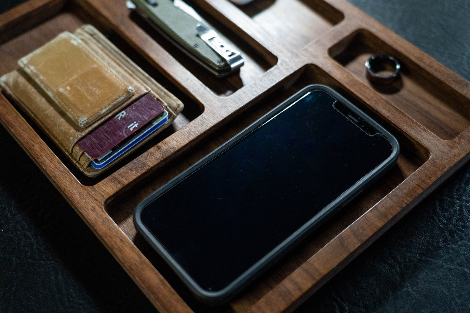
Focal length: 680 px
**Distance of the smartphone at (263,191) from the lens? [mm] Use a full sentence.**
The distance from the camera to the smartphone at (263,191) comes out to 365 millimeters.

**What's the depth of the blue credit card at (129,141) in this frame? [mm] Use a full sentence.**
The blue credit card at (129,141) appears at a camera distance of 382 millimeters.

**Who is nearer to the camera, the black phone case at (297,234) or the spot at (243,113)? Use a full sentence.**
Measured from the camera, the closer of the black phone case at (297,234) and the spot at (243,113) is the black phone case at (297,234).

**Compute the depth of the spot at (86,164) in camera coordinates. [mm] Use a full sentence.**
The spot at (86,164) lies at roughly 376 millimeters from the camera.

